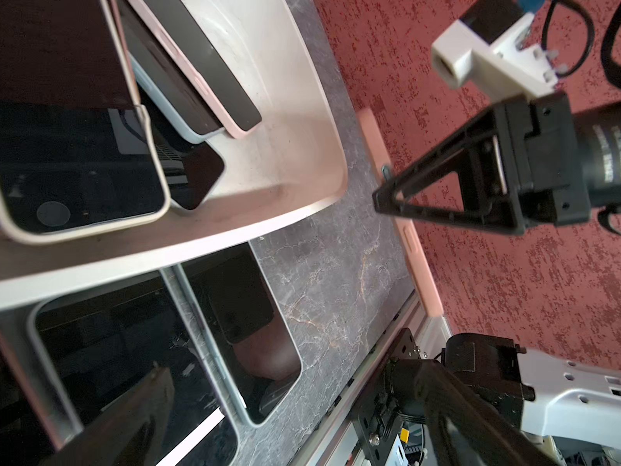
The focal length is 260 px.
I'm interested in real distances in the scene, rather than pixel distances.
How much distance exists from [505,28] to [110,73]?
0.812 feet

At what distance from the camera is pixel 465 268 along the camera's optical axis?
58.2cm

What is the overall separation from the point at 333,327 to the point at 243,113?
25.7 cm

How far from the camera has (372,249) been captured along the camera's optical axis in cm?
46.1

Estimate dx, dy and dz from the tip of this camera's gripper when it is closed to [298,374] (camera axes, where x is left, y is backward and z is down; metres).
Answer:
(0.007, -0.154, 0.076)

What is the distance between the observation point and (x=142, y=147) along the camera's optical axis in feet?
0.51

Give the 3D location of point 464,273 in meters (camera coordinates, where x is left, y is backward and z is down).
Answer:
(-0.330, -0.585, 0.081)

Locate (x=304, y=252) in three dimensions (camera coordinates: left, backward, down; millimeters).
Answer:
(9, -322, 22)

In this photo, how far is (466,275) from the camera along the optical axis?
1.913 feet

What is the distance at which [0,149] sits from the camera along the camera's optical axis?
110 mm

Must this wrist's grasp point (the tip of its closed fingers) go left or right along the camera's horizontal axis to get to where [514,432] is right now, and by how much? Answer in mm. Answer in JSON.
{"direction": "right", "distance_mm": 55}

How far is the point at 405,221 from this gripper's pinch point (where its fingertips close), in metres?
0.13

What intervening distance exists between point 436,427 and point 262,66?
0.37 metres

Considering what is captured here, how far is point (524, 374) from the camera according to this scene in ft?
0.84

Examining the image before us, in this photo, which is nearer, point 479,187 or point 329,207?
point 479,187

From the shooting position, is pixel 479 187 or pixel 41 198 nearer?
pixel 41 198

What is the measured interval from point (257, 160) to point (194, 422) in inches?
9.41

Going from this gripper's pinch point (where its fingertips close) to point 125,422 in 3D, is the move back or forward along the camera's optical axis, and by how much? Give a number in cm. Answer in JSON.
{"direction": "back", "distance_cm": 2.6}

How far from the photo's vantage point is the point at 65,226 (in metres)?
0.12

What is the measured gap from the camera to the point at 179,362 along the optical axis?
177mm

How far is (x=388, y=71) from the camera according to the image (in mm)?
588

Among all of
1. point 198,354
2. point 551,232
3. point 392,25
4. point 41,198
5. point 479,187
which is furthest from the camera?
point 392,25

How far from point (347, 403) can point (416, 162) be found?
261mm

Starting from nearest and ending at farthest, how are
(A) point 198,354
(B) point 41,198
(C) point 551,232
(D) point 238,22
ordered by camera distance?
(B) point 41,198 < (A) point 198,354 < (D) point 238,22 < (C) point 551,232

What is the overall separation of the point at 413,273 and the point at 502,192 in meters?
0.07

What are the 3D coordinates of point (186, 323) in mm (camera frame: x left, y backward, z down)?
(91, -188, 62)
